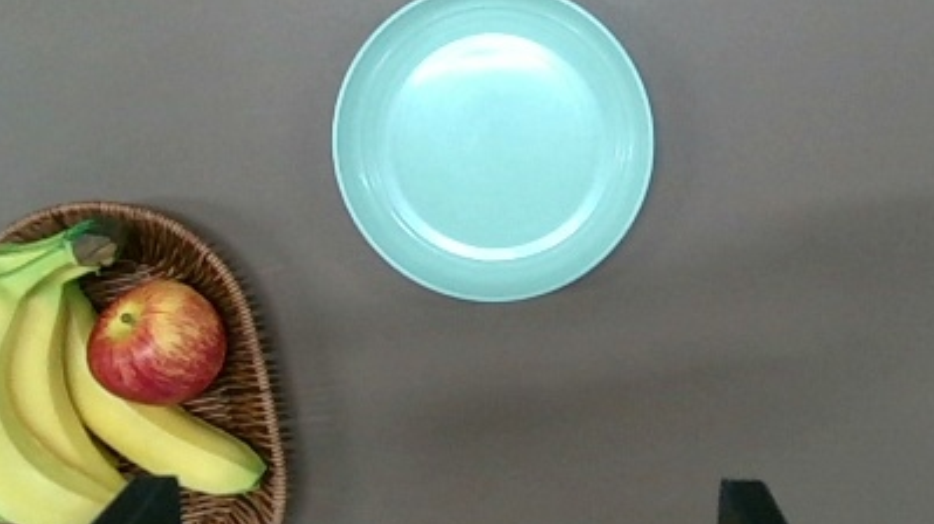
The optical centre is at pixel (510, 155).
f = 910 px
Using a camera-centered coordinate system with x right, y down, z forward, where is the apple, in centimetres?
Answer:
-20.7, 11.1, 53.0
